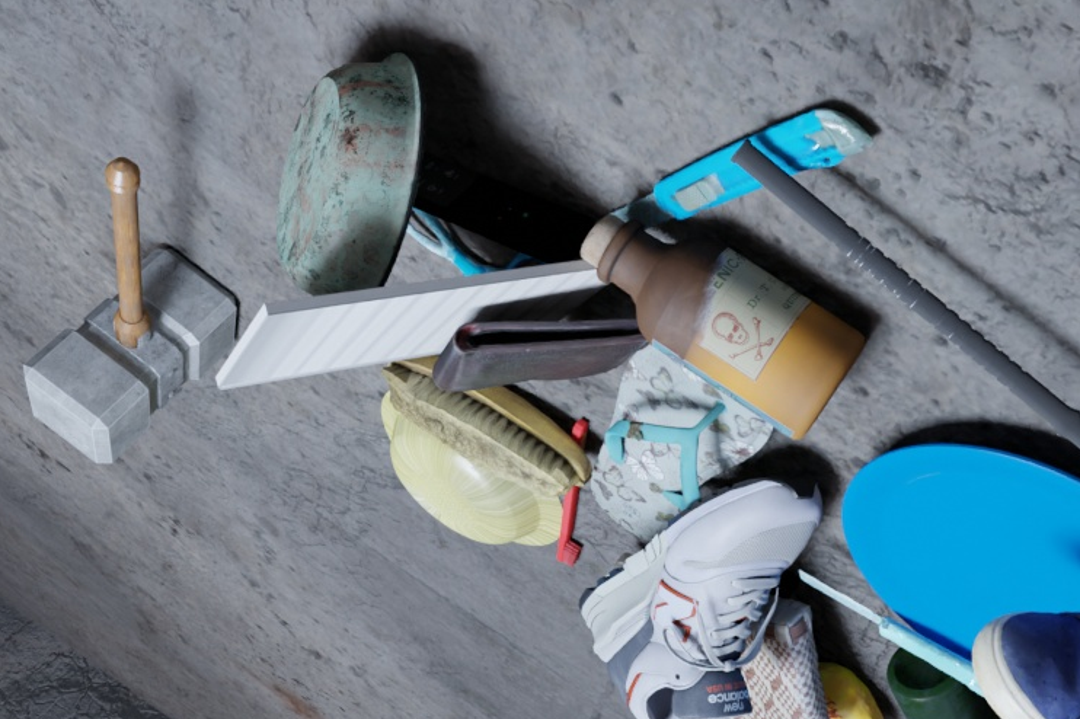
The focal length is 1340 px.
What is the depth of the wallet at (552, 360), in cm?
80.5
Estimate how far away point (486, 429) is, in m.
0.96
